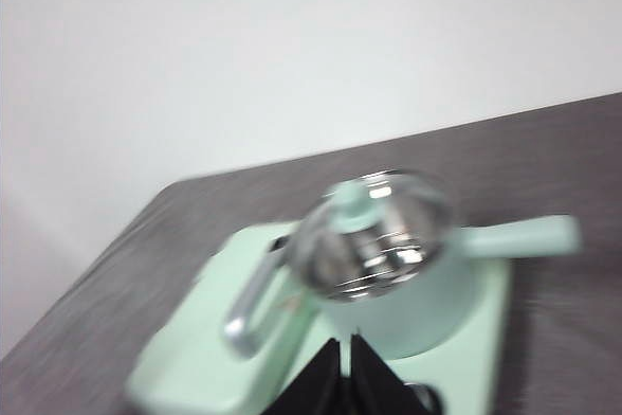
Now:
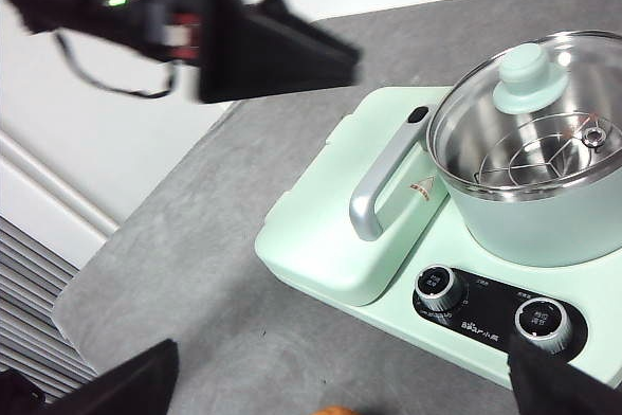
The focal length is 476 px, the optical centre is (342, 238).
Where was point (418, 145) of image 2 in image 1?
[282, 269]
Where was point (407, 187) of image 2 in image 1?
[277, 307]
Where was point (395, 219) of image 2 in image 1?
[268, 337]
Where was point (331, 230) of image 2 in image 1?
[209, 358]
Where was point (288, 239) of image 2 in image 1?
[164, 376]
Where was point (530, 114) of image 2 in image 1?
[366, 235]
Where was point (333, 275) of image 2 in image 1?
[214, 401]
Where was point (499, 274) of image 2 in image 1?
hidden
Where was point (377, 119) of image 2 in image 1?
[244, 253]
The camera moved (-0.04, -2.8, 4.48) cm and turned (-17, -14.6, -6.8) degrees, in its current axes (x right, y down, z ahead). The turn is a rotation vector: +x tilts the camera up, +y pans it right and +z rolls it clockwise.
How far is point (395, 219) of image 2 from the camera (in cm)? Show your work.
In image 1: (268, 337)
Lens distortion: small
Corrected for the turn = (268, 337) rotated by (17, 14.6, 6.8) degrees = (388, 192)
Shift in y = 192 − 219 = -27 px
Pixels from centre = 192 − 238 = -46 px
Depth = (focal length × move down − pixels from centre × move ahead) / shift = (476 × (-2.8) − (-46) × 4.48) / (-27) = (-1332.8 − (-206.08)) / (-27) = -1126.72 / (-27) = 41.7 cm
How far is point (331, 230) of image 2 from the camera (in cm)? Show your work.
In image 1: (209, 358)
Lens distortion: small
Corrected for the turn = (209, 358) rotated by (17, 14.6, 6.8) degrees = (332, 204)
Shift in y = 204 − 230 = -26 px
Pixels from centre = 204 − 238 = -34 px
Depth = (focal length × move down − pixels from centre × move ahead) / shift = (476 × (-2.8) − (-34) × 4.48) / (-26) = (-1332.8 − (-152.32)) / (-26) = -1180.48 / (-26) = 45.4 cm
